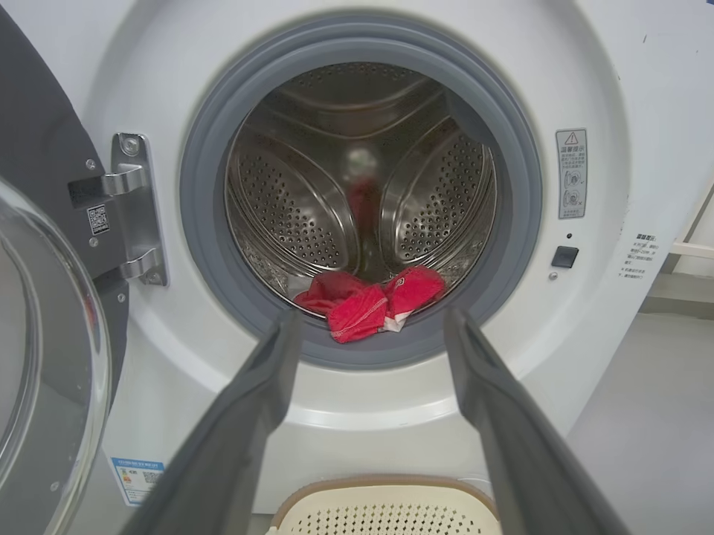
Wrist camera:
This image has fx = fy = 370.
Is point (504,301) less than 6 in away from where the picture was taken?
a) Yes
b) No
b) No
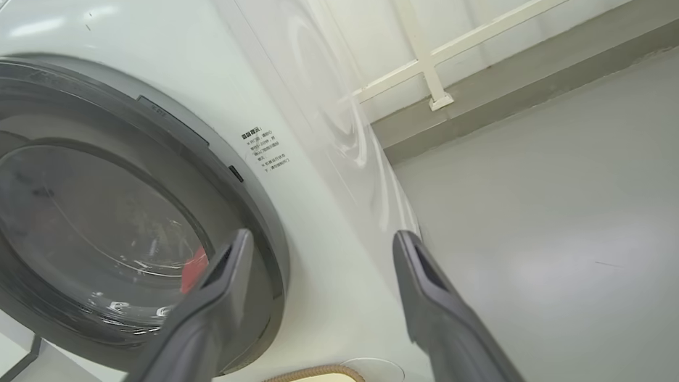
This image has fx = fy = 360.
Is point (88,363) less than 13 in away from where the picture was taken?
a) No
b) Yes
a) No
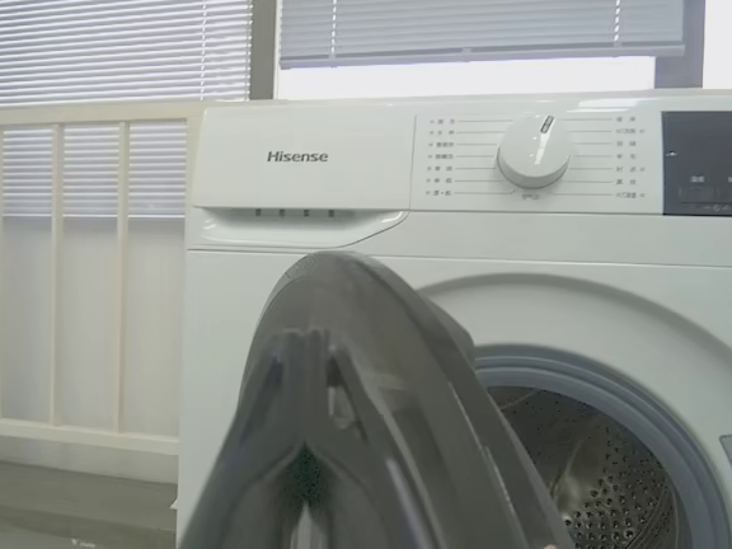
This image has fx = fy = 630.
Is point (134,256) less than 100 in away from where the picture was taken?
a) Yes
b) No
a) Yes
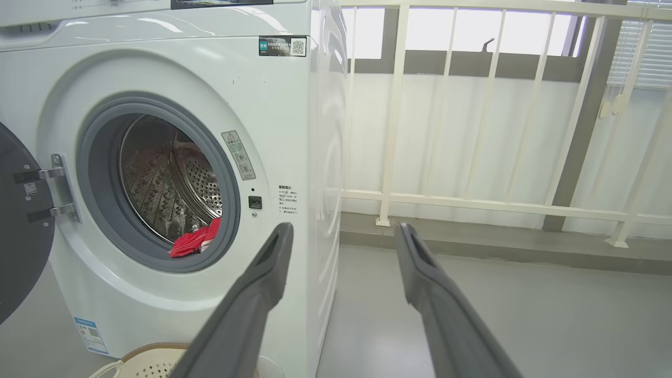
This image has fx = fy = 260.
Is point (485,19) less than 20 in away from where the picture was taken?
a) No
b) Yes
a) No
